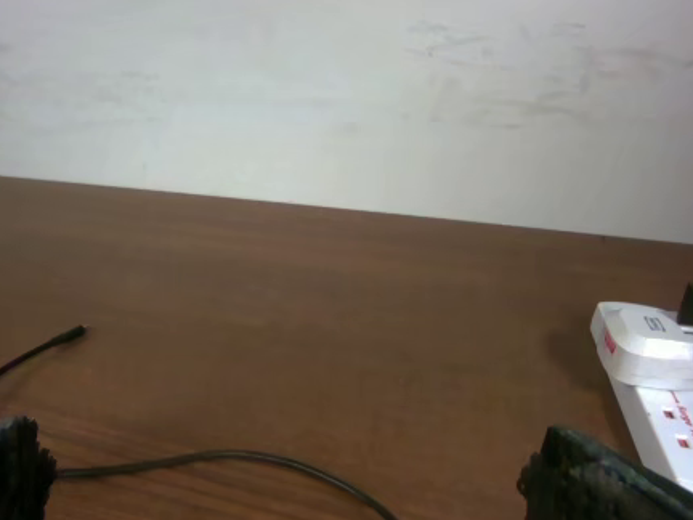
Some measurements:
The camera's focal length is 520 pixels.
Distance of the surface at <517, 434> from the lens? Tell me briefly.
The depth of the surface at <517, 434> is 341 mm.

What's the range from the camera to the surface at <563, 466>? Use a full sentence.
Along the camera's viewing axis, the surface at <563, 466> is 90 mm out.

Estimate the true distance between the surface at <287, 350> and the surface at <260, 422>. Use a full sentence.
The vector from the surface at <287, 350> to the surface at <260, 422> has a length of 75 mm.

how far away is the surface at <287, 350> from the camera in this shot
Use a full sentence.
The camera sees the surface at <287, 350> at a depth of 397 mm.

Quick check: how far is the surface at <385, 159> from the surface at <528, 437>? Use a full sentence.
The straight-line distance between the surface at <385, 159> and the surface at <528, 437> is 361 mm.

